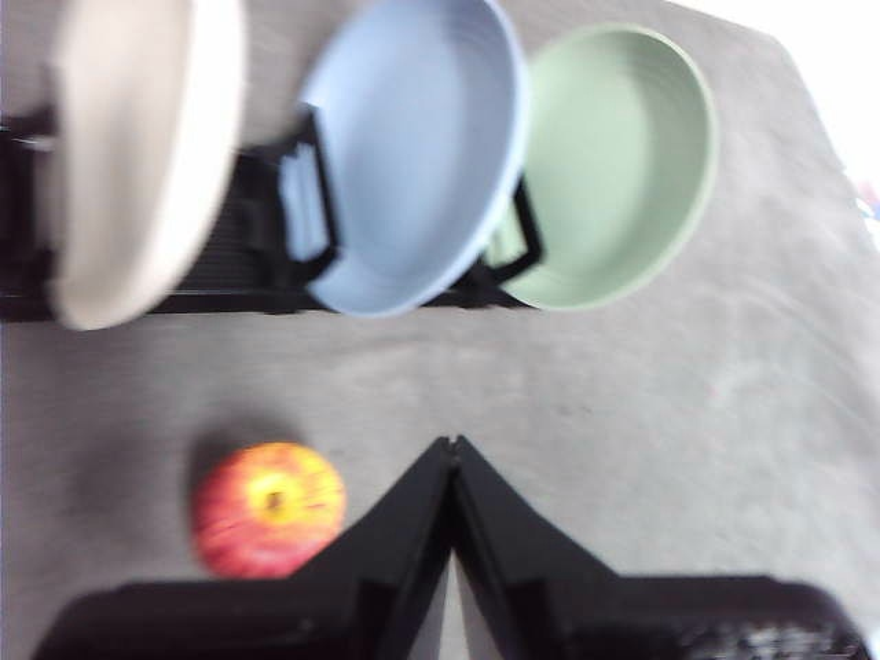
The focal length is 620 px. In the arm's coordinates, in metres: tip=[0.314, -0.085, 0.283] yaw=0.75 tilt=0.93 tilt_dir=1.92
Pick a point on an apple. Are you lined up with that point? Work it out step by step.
Apple: pixel (270, 505)
Spot straight below the gripper: (219, 592)
Gap right in the image ≈ 0.007 m
Gap up in the image ≈ 0.034 m
Image right, in the arm's axes = (cos(yaw), sin(yaw)) = (cos(0.75), sin(0.75)) = (0.732, 0.682)
Image up, in the arm's axes = (-sin(yaw), cos(yaw)) = (-0.682, 0.732)
Move = gap right × image right + gap up × image up = 0.007 × (0.732, 0.682) + 0.034 × (-0.682, 0.732) = (-0.018, 0.030) m
New position = tip + move = (0.314, -0.085) + (-0.018, 0.030) = (0.296, -0.055) m
Distance to move = √((-0.018)² + 0.030²) = 0.035 m
Lined up (within 0.02 m)? 0.035 ≥ 0.02, so no
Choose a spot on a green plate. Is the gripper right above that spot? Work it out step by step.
Green plate: pixel (622, 154)
Spot straight below the gripper: (219, 592)
Gap right in the image ≈ 0.207 m
Gap up in the image ≈ 0.285 m
Image right, in the arm's axes = (cos(yaw), sin(yaw)) = (cos(0.75), sin(0.75)) = (0.732, 0.682)
Image up, in the arm's axes = (-sin(yaw), cos(yaw)) = (-0.682, 0.732)
Move = gap right × image right + gap up × image up = 0.207 × (0.732, 0.682) + 0.285 × (-0.682, 0.732) = (-0.043, 0.350) m
New position = tip + move = (0.314, -0.085) + (-0.043, 0.350) = (0.271, 0.265) m
Distance to move = √((-0.043)² + 0.350²) = 0.353 m
Lined up (within 0.02 m)? 0.353 ≥ 0.02, so no
